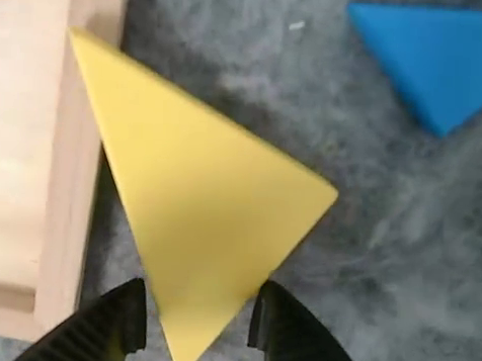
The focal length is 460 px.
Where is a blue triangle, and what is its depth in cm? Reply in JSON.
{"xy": [435, 60], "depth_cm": 9.3}
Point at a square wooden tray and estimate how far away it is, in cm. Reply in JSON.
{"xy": [75, 182], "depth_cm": 10.9}
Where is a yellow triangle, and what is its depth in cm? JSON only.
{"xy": [197, 201], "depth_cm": 10.2}
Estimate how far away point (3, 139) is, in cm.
10.9
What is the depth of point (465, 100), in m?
0.10
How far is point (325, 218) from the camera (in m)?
0.12
